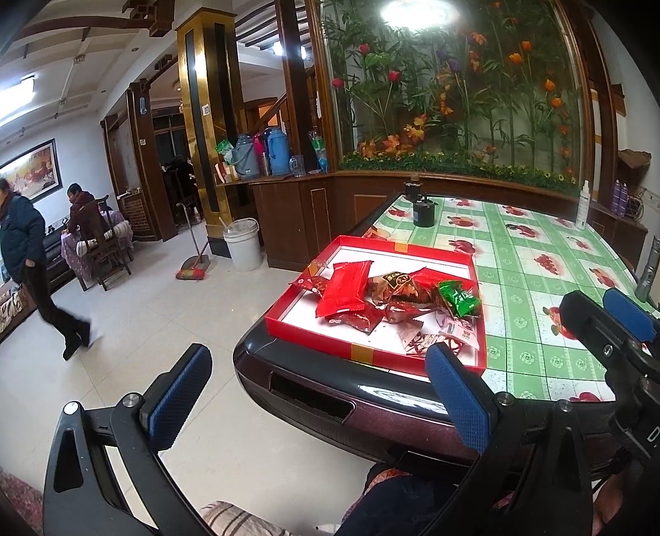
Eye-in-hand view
For this image, determine the depth of pixel (425, 420). Answer in a sentence. The depth of pixel (425, 420) is 196 mm.
Pixel (430, 431) is how far from the camera? Answer in a sentence. The camera's distance to pixel (430, 431) comes out to 187 mm.
Let me know the depth of pixel (201, 283). Answer in a sentence. The estimated depth of pixel (201, 283) from the camera is 2021 mm.
which is deeper pixel (157, 391) or pixel (278, 64)
Answer in a sentence. Between pixel (157, 391) and pixel (278, 64), the object deeper in the scene is pixel (278, 64).
